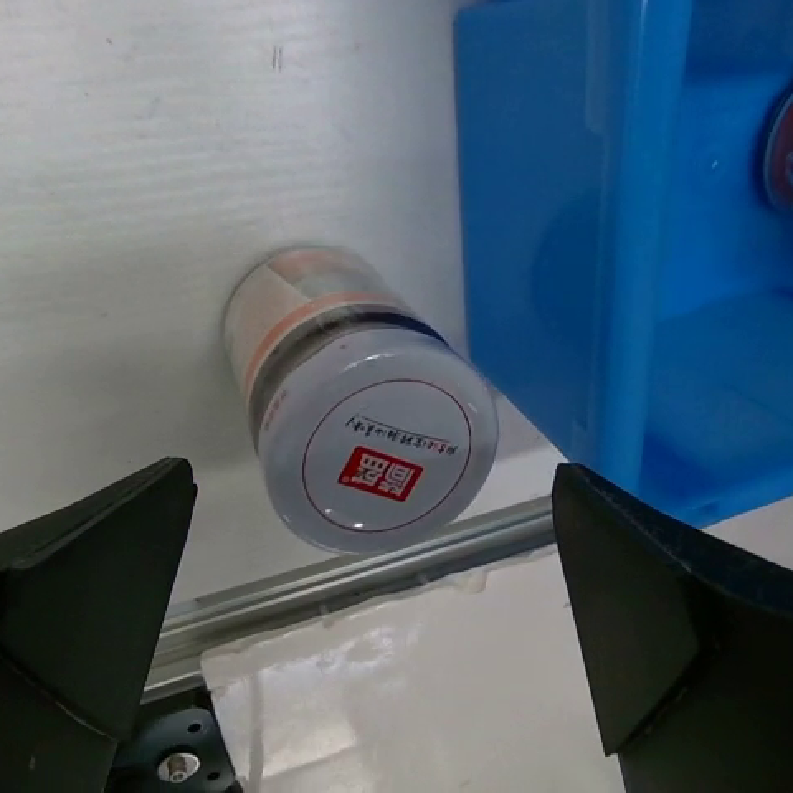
The distance between the lens and the jar located at [364, 446] is one hundred fifty-seven millimetres.
